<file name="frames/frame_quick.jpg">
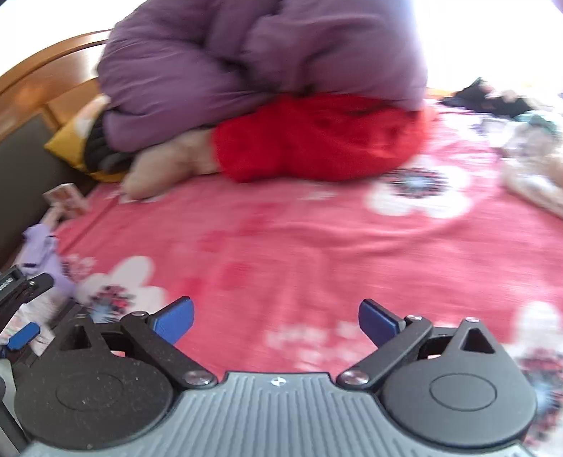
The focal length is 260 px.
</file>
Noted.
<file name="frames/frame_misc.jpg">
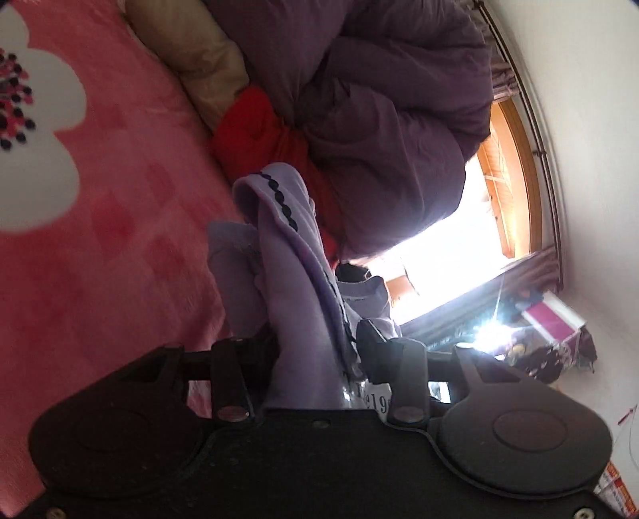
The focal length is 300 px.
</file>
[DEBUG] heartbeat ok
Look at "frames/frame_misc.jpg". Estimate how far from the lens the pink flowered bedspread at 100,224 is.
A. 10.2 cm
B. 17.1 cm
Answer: B
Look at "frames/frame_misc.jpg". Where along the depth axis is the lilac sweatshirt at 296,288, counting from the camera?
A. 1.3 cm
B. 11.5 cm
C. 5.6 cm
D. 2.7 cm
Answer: B
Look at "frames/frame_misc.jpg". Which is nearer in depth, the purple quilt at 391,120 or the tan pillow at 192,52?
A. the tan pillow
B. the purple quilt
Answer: A
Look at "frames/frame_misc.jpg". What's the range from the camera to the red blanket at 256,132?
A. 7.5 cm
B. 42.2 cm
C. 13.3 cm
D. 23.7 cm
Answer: B
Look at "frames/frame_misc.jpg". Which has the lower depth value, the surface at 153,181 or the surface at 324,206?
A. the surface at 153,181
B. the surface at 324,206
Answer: A
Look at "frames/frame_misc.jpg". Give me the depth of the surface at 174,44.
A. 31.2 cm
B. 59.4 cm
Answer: A
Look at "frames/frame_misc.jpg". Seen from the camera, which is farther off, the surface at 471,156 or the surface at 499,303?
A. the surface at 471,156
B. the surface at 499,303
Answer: B
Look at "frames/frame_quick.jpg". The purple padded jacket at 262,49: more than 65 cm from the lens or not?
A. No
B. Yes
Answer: A
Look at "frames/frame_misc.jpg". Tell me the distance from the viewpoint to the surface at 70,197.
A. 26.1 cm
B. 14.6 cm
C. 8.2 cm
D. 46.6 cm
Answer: B
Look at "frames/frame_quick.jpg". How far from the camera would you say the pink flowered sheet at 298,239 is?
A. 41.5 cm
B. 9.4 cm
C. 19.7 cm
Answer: A
